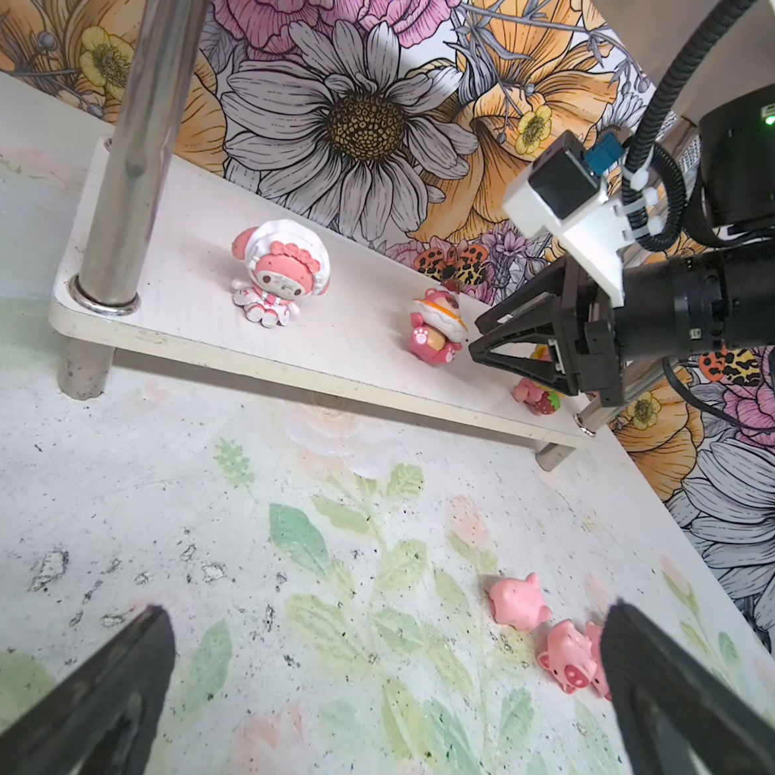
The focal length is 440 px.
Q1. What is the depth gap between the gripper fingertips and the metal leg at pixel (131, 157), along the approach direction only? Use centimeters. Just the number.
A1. 13.8

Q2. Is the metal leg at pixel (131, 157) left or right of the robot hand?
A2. left

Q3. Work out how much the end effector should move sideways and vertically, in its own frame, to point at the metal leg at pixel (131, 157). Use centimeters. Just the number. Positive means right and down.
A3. [-10.2, -8.3]

